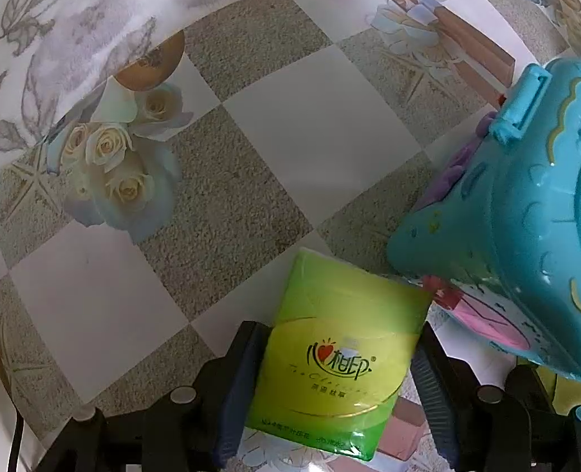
Query: what is distance of the spot at [96, 10] to the camera
Use a full sentence.
Result: The picture puts the spot at [96, 10] at a depth of 13.9 centimetres.
Query: distance camera the spot at [380, 430]
Use a full sentence.
Result: The estimated depth of the spot at [380, 430] from the camera is 9.7 centimetres.
Query: Need depth of the spot at [210, 407] from the camera. Use a full sentence.
Result: Along the camera's viewing axis, the spot at [210, 407] is 7.4 centimetres out.
